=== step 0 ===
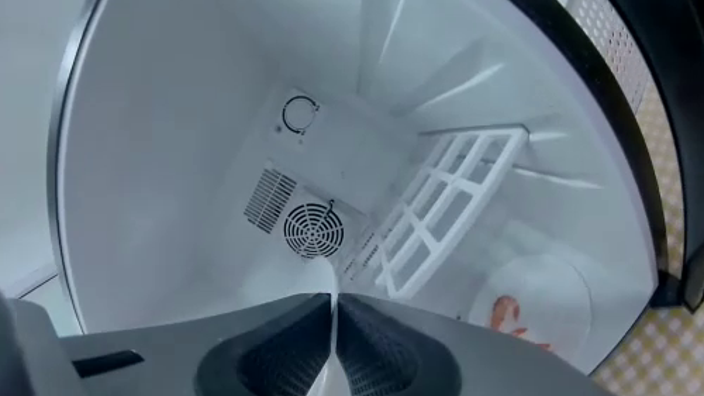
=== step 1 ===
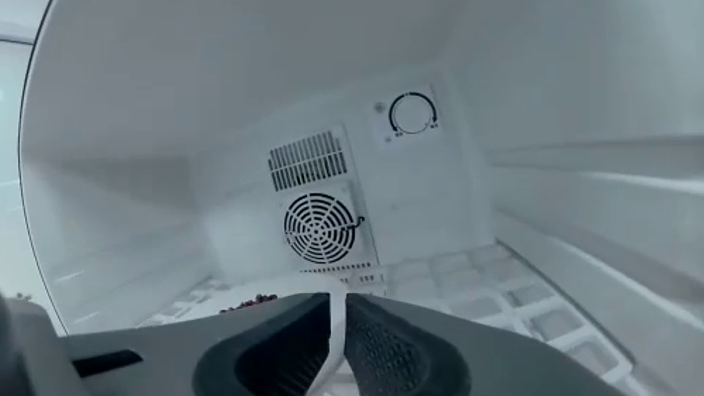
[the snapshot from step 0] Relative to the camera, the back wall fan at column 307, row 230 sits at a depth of 27.8 cm.
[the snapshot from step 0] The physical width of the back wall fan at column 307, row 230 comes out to 8.3 cm.
